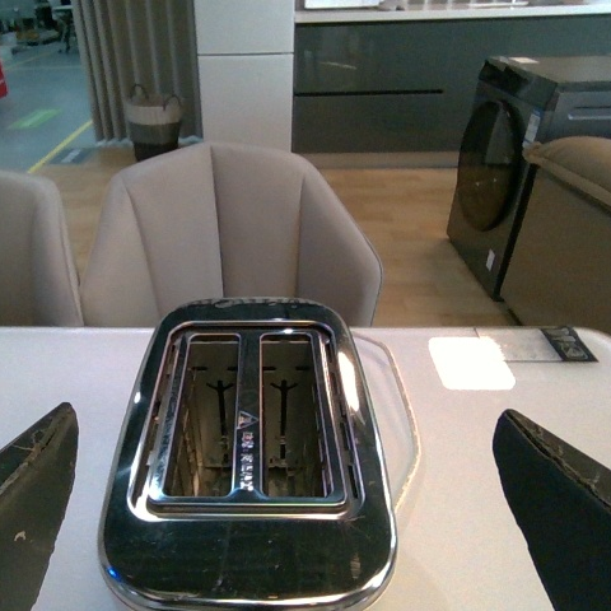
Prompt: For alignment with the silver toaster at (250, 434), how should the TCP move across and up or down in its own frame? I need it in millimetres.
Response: left by 4, down by 137

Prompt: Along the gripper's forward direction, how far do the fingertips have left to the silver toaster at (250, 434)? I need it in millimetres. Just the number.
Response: 140

